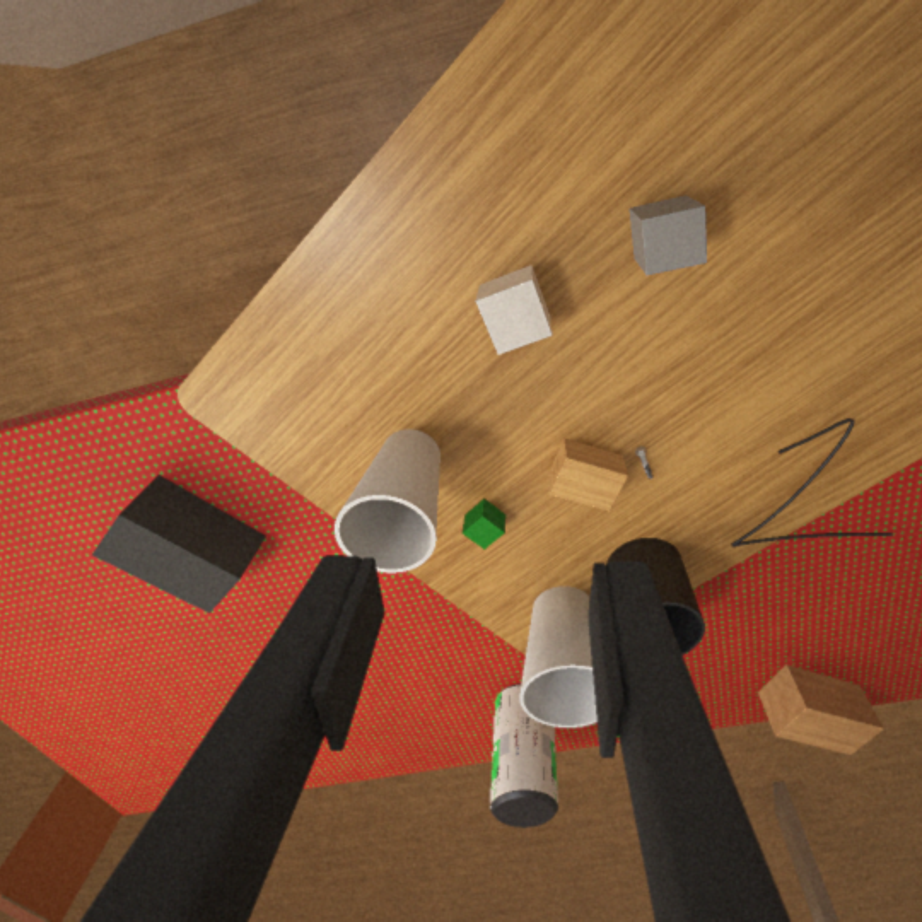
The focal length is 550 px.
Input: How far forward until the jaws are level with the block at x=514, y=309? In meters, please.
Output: 0.266m
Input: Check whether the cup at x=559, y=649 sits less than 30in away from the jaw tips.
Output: yes
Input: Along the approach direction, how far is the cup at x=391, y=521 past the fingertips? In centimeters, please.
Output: 24.2cm
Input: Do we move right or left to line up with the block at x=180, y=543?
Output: left
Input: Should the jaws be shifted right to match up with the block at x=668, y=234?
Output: yes
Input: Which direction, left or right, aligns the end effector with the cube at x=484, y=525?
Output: left
